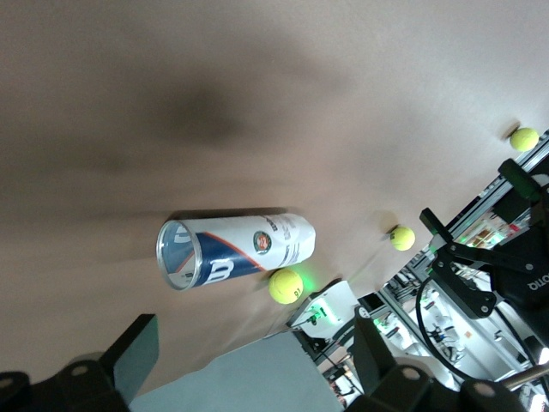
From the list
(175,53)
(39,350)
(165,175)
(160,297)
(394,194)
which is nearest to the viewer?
(175,53)

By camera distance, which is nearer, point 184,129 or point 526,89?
point 184,129

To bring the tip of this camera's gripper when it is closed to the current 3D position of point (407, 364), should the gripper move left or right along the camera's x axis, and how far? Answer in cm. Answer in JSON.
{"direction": "right", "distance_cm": 5.3}

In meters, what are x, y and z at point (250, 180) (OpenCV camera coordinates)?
(-0.032, -0.034, 0.388)

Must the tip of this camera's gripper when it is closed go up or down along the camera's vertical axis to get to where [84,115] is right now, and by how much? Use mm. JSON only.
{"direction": "up", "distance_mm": 127}

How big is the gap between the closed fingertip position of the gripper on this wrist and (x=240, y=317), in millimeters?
570

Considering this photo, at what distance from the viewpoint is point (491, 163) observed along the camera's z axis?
1095 millimetres

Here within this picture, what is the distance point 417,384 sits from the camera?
0.323 feet

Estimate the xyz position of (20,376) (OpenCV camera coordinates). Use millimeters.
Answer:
(-78, 51, 101)

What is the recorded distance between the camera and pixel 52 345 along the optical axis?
38.9cm

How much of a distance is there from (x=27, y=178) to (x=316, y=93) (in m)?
0.267

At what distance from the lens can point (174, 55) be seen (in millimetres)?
235

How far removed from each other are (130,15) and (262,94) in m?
0.131

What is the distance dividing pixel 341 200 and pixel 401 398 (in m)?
0.502

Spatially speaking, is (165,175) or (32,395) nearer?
(32,395)

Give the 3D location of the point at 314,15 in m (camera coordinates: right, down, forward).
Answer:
(0.032, -0.164, 0.280)

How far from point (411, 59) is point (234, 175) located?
0.859 feet

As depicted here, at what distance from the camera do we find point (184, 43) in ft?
0.763

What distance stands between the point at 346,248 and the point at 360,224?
0.299ft

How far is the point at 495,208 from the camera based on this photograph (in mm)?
1815

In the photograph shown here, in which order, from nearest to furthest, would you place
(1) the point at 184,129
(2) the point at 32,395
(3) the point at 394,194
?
1. (2) the point at 32,395
2. (1) the point at 184,129
3. (3) the point at 394,194

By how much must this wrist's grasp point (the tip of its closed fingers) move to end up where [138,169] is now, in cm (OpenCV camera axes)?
(-10.9, -9.7, 12.1)

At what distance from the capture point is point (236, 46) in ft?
0.845

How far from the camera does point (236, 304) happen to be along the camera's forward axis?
2.098 ft

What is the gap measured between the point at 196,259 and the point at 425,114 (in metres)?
0.439

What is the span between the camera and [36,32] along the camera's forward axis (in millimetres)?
182

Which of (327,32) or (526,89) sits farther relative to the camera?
(526,89)
